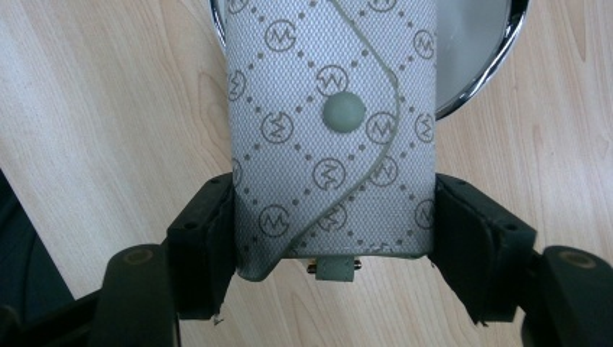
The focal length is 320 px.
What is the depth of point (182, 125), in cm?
20.2
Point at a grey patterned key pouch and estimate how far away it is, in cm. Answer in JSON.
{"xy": [333, 58], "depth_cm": 7.6}
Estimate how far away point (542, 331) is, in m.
0.061
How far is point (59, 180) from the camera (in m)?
0.194
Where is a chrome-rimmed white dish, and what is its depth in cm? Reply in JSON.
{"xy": [479, 23], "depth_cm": 12.4}
